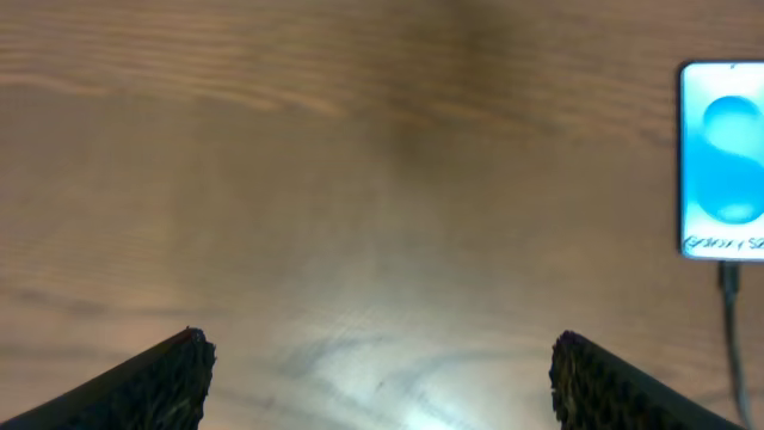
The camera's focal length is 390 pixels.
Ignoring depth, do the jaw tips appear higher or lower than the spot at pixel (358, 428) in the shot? higher
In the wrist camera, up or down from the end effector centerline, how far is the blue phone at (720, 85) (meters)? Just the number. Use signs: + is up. 0.031
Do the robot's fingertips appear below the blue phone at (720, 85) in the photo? yes
